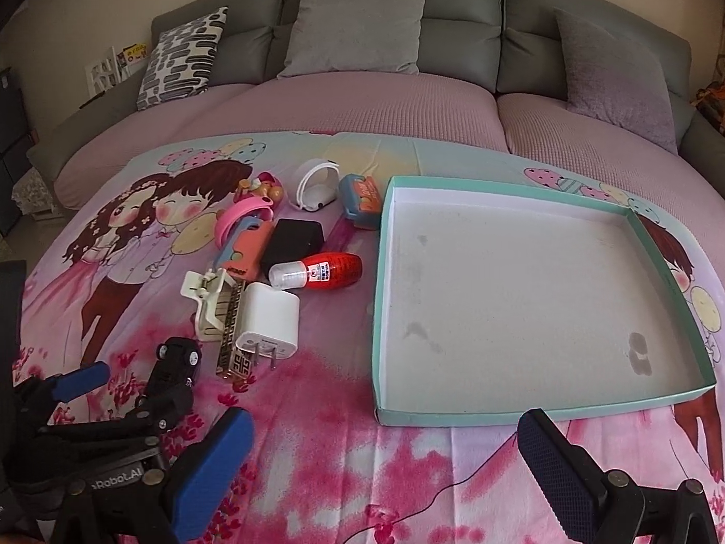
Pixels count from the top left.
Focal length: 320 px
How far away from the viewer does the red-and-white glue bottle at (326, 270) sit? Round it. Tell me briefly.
23 centimeters from the camera.

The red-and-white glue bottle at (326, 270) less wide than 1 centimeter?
No

